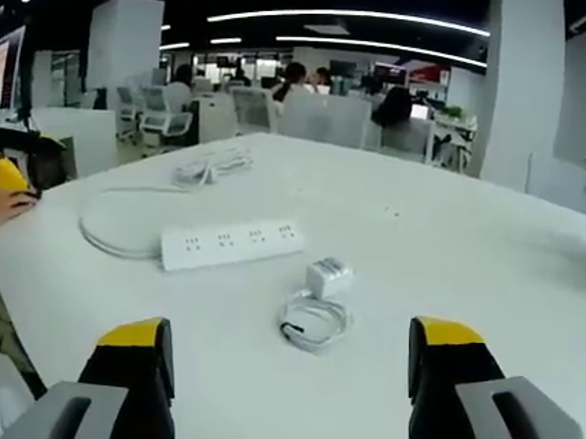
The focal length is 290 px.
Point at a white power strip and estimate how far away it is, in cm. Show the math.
Location: (216, 244)
Endpoints: (162, 251), (302, 238)
Size in the image = sqrt((302 - 162)**2 + (251 - 238)**2) = 141 px
Real size ~ 19.5 cm
Distance from the camera = focal length * real size / size in the image = 290 * 19.5 / 141 = 40.1 cm
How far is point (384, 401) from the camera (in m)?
0.199
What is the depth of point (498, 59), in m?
1.820
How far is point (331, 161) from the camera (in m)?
0.927
